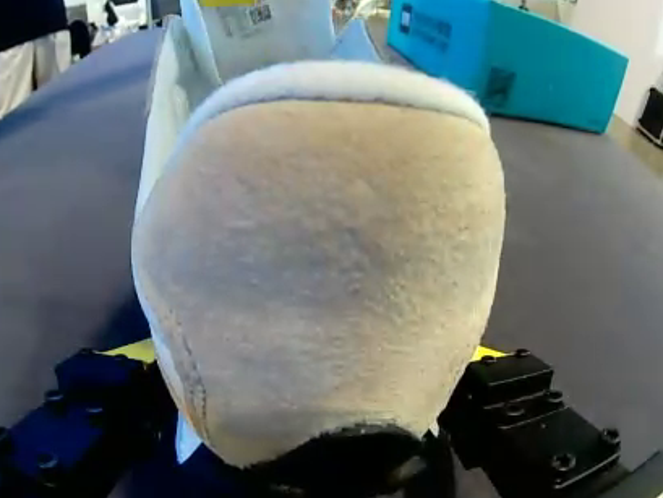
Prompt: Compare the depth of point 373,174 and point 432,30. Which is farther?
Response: Point 432,30.

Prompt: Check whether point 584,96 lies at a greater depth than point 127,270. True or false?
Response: true

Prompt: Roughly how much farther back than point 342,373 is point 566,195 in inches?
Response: Estimated 7.9 inches.

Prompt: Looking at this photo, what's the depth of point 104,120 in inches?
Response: Depth: 10.9 inches.

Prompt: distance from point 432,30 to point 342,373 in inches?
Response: approx 19.9 inches

